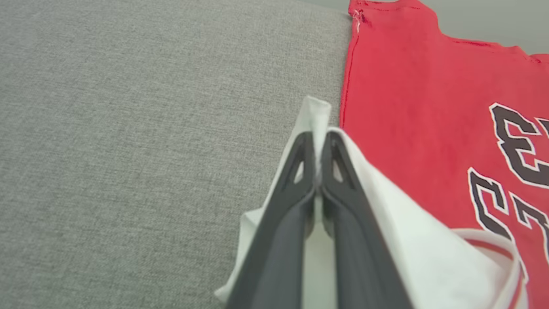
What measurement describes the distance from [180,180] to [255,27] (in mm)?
166

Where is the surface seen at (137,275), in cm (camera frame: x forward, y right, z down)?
(14.4, -5.7, 5.0)

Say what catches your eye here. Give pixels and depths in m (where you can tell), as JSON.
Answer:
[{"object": "pinched white cloth", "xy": [316, 112]}, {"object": "jersey", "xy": [424, 112], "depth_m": 0.233}]

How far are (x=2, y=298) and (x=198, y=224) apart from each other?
7.7 centimetres

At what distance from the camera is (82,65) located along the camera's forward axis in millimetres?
214

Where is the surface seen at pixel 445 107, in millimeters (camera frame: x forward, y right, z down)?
(242, 137, -37)

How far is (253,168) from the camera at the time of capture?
0.182 meters

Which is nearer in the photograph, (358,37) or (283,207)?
(283,207)

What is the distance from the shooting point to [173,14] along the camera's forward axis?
0.270 metres

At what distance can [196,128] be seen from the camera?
193 millimetres

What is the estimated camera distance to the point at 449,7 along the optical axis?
53.2cm

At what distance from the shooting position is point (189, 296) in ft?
0.467

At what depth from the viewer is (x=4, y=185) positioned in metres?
0.159

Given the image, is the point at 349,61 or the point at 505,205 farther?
the point at 349,61

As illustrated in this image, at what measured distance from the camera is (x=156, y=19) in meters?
0.261

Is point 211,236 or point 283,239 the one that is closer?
point 283,239

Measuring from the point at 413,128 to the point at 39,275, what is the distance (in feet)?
0.723

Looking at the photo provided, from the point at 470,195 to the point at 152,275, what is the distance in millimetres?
177
